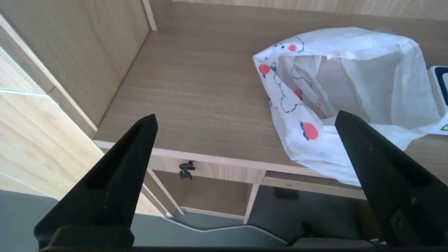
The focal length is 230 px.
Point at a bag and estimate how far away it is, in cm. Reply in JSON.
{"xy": [350, 91], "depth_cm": 46.6}
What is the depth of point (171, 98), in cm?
45.9
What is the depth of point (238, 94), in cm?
46.8
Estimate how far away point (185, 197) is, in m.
0.943
